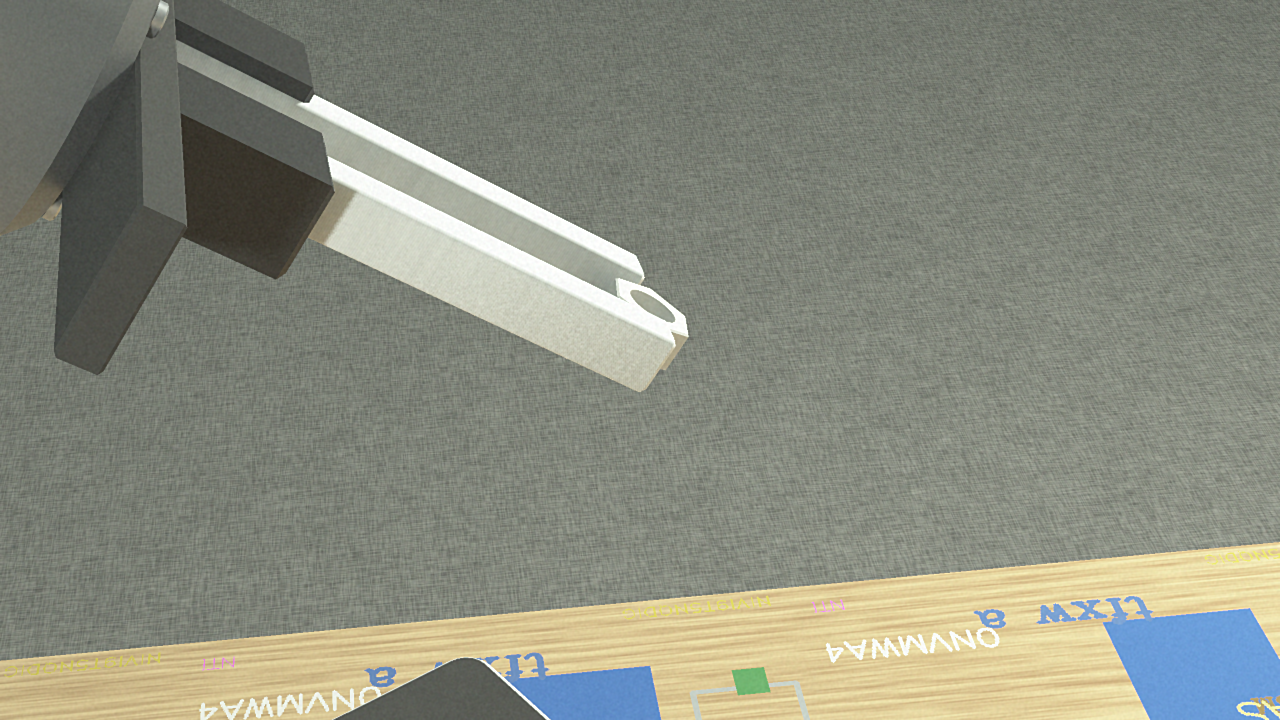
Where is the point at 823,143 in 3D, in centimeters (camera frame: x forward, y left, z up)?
(251.5, -21.7, 25.6)

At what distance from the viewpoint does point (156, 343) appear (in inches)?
85.02

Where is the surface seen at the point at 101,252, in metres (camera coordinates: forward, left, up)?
(0.237, 0.060, 0.012)

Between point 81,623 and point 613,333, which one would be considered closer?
point 613,333

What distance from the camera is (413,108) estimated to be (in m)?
2.60

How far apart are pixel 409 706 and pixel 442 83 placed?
78.44 inches

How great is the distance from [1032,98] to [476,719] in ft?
6.58

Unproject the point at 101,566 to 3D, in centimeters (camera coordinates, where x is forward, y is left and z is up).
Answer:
(185.5, 46.9, -18.0)

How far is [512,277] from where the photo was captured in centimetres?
30.2

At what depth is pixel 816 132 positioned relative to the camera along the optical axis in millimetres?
2539

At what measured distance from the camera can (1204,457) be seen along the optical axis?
197.4 centimetres

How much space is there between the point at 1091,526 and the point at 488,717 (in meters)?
1.24

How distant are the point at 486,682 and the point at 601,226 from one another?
163.0cm

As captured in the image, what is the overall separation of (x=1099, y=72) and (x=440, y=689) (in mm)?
2089

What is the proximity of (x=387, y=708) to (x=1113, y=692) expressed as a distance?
0.832ft

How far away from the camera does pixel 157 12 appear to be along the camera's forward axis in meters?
0.27

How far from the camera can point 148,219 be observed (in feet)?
0.76

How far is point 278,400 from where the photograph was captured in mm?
2070

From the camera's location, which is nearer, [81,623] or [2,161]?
[2,161]

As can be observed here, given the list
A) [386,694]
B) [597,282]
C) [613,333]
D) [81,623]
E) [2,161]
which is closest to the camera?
[2,161]

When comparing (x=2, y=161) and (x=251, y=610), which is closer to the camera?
(x=2, y=161)

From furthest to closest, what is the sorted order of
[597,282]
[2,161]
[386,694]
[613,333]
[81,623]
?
[81,623] → [386,694] → [597,282] → [613,333] → [2,161]

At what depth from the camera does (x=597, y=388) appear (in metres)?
2.08
